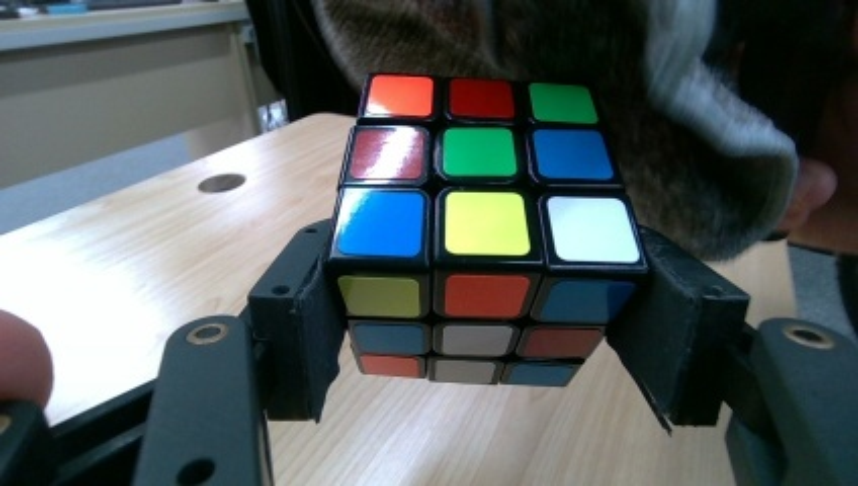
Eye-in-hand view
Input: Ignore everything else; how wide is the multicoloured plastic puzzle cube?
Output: roughly 0.059 metres
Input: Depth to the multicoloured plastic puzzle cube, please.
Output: Around 0.081 metres.
